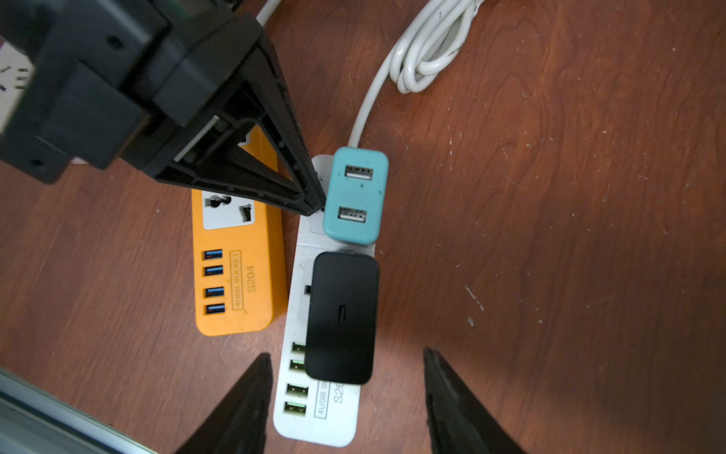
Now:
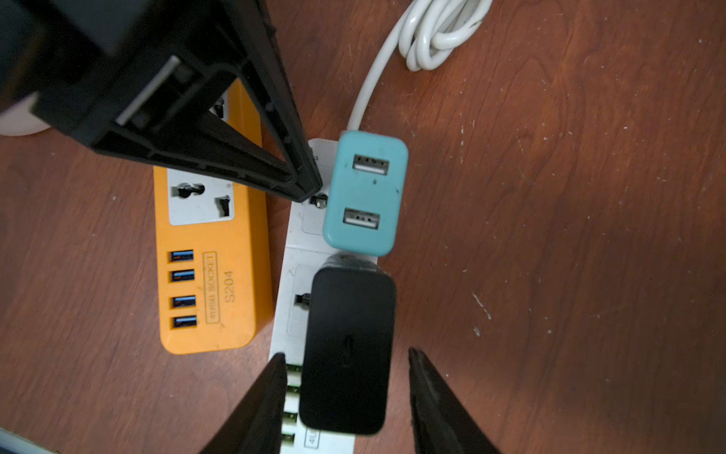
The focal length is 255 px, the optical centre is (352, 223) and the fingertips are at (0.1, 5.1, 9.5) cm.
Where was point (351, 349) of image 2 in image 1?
[344, 315]
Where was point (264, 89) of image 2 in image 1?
[277, 132]
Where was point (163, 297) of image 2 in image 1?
[198, 288]
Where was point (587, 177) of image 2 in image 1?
[570, 178]
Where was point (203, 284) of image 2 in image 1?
[230, 277]
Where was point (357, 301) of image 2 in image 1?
[350, 276]
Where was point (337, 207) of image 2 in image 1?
[333, 206]
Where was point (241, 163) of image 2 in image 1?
[260, 185]
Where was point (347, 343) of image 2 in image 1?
[341, 311]
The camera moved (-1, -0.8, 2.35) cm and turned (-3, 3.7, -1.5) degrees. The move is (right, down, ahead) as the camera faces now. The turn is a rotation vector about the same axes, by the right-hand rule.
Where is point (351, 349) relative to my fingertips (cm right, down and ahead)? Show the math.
In image 1: (344, 315)
Lens distortion: small
Corrected for the turn = (344, 315) rotated by (3, -3.7, 1.5) degrees = (326, 300)
Disparity in y = 300 − 349 = -49 px
Pixels from centre = 300 − 223 = 77 px
Depth = (focal length × move down − pixels from centre × move ahead) / disparity = (255 × (-0.8) − 77 × 2.35) / (-49) = (-204 − 180.95) / (-49) = -384.95 / (-49) = 7.9 cm
Right of the camera ≈ 0.0 cm
Down from the camera ≈ 3.6 cm
Offset = (right, down, depth) − fingertips = (0.0, 3.6, 7.9) − (0.1, 5.1, 9.5) = (-0.1, -1.5, -1.6) cm
Would closing now pinch that exact spot? no
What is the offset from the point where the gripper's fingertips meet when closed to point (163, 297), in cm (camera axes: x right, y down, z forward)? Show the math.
In image 1: (198, 288)
Lens distortion: small
Corrected for the turn = (198, 288) rotated by (3, -3.7, 1.5) degrees = (175, 272)
Disparity in y = 272 − 297 = -25 px
Pixels from centre = 272 − 223 = 49 px
Depth = (focal length × move down − pixels from centre × move ahead) / disparity = (255 × (-0.8) − 49 × 2.35) / (-25) = (-204 − 115.15) / (-25) = -319.15 / (-25) = 12.8 cm
Right of the camera ≈ -9.5 cm
Down from the camera ≈ 3.5 cm
Offset = (right, down, depth) − fingertips = (-9.5, 3.5, 12.8) − (0.1, 5.1, 9.5) = (-9.6, -1.6, 3.3) cm
Would closing now pinch that exact spot? no
